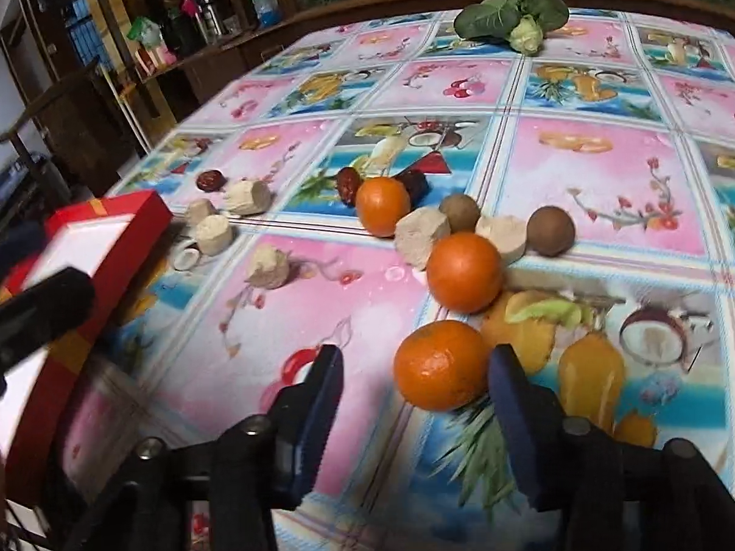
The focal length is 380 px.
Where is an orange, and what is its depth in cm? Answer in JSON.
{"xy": [443, 361], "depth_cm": 11.9}
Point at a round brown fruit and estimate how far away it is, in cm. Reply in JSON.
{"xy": [551, 232], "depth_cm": 16.5}
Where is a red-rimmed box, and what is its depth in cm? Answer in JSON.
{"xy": [105, 237], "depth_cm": 27.1}
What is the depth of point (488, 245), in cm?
15.1
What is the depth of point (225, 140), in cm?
37.0
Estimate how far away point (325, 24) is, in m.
1.222
